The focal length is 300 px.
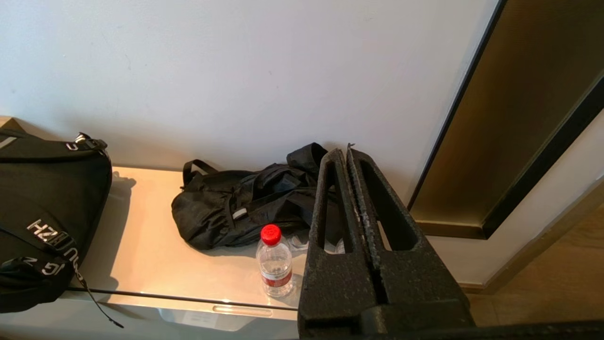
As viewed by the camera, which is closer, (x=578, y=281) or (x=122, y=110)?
(x=122, y=110)

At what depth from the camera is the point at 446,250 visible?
1.125 meters

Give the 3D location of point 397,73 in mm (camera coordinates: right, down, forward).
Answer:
(183, -193, 600)

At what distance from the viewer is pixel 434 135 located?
2.324 ft

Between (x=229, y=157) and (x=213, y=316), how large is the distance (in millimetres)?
391

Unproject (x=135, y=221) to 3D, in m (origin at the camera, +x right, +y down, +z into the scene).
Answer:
(-0.419, 0.123, 0.757)

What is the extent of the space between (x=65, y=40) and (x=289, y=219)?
58.3 centimetres

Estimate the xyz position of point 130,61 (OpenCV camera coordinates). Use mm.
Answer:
(-363, -231, 636)

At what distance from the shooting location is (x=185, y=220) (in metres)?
0.677

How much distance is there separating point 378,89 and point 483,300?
4.285 feet

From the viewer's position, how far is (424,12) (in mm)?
514

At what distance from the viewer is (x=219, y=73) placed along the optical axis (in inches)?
25.20

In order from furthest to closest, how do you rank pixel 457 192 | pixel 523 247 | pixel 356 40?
pixel 523 247 → pixel 457 192 → pixel 356 40

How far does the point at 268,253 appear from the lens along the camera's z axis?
20.23 inches

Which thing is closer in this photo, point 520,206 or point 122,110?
point 122,110

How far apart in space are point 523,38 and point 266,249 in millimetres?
577

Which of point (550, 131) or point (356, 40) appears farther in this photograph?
point (550, 131)

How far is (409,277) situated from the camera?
0.245 ft

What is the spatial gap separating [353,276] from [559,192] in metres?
1.028

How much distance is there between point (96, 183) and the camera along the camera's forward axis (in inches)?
26.52

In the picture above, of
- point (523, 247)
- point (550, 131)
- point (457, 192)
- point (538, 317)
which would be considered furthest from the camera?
point (538, 317)

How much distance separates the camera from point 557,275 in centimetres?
150.4

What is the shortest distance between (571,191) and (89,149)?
48.56 inches
